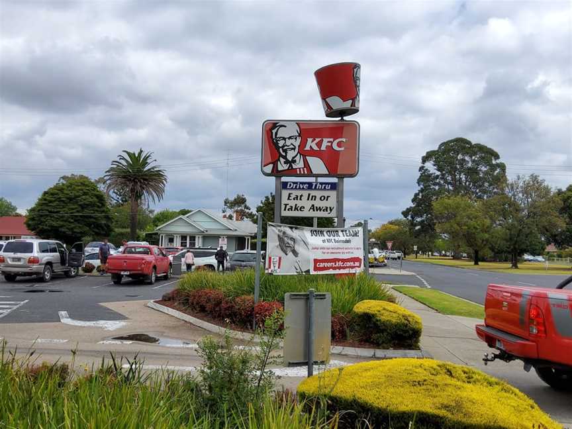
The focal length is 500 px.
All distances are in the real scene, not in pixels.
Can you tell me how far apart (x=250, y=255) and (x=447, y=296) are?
10.8m

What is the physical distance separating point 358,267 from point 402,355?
10.2ft

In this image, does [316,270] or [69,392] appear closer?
[69,392]

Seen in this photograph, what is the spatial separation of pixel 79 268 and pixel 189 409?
87.6 ft

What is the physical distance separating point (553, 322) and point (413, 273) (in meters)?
35.0

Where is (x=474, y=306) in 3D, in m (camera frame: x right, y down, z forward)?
(6.37, 3.12, 16.92)

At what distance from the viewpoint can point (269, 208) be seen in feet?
80.8

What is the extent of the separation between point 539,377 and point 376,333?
2707mm

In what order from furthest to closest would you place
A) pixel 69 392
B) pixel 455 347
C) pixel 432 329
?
pixel 432 329
pixel 455 347
pixel 69 392

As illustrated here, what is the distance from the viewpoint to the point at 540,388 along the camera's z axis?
23.3 feet

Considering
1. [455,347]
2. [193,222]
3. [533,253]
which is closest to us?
[455,347]

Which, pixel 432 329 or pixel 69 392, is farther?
pixel 432 329

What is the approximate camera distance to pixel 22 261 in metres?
22.2

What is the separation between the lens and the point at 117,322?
11984 mm

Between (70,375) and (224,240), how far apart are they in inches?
972

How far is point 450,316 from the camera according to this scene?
47.1 feet

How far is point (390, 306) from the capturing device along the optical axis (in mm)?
9148

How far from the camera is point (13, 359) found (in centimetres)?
436

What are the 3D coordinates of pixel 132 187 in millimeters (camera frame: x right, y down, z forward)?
(-15948, -2790, 52062)

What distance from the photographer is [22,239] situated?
22.6m

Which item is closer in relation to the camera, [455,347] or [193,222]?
[455,347]

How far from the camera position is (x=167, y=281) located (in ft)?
83.7

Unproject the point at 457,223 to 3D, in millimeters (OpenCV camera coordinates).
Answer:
(22682, 1185, 66312)
